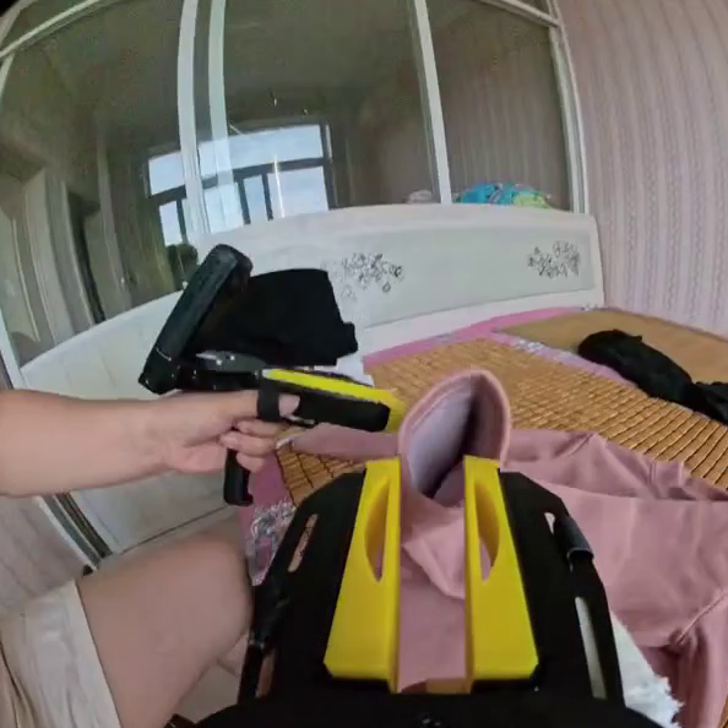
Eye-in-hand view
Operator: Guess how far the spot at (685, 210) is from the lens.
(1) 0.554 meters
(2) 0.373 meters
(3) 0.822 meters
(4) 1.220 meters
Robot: 4
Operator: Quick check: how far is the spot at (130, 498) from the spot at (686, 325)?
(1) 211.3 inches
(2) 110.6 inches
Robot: 2
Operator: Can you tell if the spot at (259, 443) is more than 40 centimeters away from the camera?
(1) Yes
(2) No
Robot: 2
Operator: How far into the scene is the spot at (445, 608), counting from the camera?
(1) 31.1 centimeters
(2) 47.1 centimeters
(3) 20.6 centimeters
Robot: 1
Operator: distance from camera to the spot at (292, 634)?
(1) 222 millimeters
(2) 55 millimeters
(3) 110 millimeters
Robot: 2
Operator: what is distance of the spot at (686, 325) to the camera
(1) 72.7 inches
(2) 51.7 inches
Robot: 2
